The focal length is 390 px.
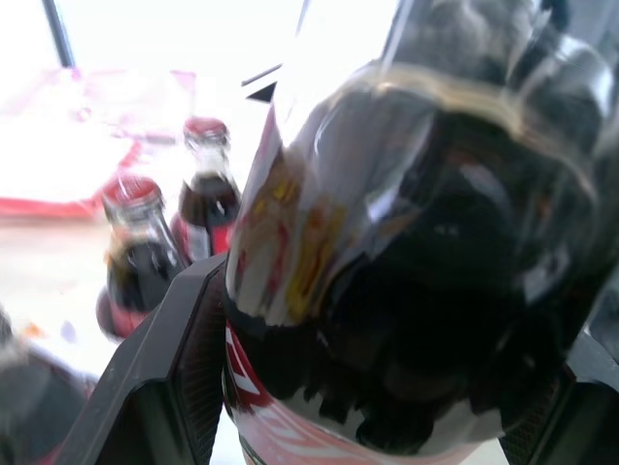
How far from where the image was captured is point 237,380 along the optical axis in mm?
66

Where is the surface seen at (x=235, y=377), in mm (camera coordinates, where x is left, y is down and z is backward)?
(13, 25, -66)

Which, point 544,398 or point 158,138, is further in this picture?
point 158,138

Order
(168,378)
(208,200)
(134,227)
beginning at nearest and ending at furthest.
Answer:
(168,378), (134,227), (208,200)

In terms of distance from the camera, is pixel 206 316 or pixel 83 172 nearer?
pixel 206 316

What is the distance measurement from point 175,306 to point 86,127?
23.89 inches

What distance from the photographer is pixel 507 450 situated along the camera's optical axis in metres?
0.07

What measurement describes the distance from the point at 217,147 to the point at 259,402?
225 mm

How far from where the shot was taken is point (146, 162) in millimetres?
530

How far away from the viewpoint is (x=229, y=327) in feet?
0.21

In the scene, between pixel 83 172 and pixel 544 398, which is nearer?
pixel 544 398

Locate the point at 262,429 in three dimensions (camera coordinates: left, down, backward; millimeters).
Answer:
(8, 34, -66)

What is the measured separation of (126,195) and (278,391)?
174 mm

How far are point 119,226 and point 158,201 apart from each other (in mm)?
24

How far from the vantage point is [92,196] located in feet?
1.45

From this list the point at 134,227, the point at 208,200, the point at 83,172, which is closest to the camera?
the point at 134,227

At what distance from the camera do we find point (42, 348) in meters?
0.24

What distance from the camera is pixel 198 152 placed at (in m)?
0.26

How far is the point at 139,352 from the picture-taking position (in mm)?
61

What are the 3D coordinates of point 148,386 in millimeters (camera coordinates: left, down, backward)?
(24, 23, -56)

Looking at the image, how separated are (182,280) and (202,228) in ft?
0.73

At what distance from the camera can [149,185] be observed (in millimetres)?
210
